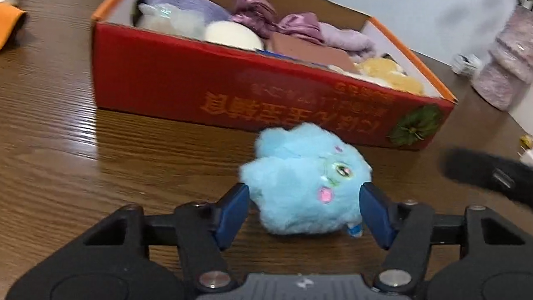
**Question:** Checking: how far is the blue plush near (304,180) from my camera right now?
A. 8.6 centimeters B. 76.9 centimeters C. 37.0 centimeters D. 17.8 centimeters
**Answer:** D.

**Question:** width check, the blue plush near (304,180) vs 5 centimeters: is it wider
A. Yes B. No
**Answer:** A.

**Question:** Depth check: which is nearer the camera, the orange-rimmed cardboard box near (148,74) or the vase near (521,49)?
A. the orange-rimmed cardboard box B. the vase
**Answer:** A.

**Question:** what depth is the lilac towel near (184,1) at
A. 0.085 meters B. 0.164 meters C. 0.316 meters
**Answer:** C.

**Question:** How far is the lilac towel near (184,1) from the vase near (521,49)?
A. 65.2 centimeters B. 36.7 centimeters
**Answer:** A.

